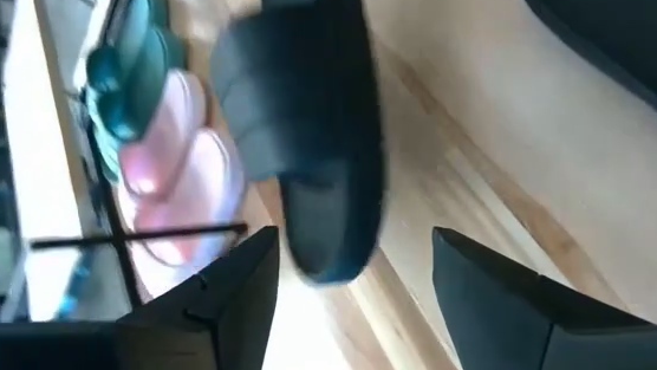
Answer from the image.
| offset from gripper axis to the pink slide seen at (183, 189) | 172 mm left, 102 mm down |
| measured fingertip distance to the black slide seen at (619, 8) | 172 mm |
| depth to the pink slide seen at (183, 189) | 428 mm |
